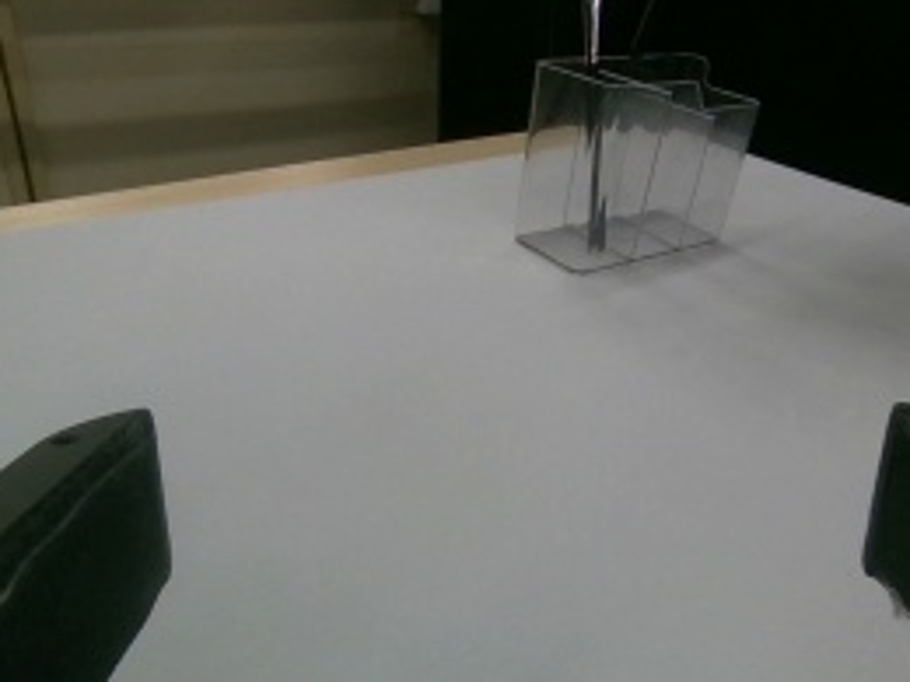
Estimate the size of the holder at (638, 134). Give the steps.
Physical size ≈ 12.5 cm
Edges: (624, 260), (652, 55)
Size in pixels = √((652 − 624)² + (260 − 55)²) = 207 px
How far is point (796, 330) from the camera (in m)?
0.39
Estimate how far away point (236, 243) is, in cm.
41.5
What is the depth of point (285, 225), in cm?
44.3
